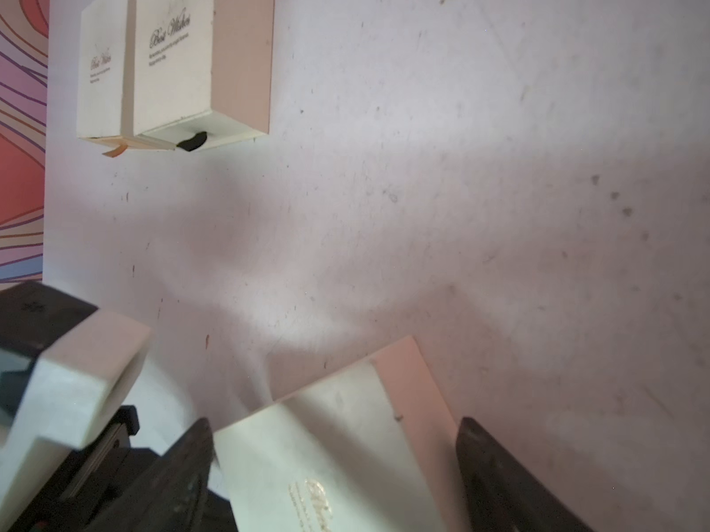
Question: what's the side-to-side gap from the fingers to the box located at (203, 47)
Answer: Left: 0.06 m

Question: how much further forward from fingertips to the box located at (203, 47)
Answer: 0.11 m

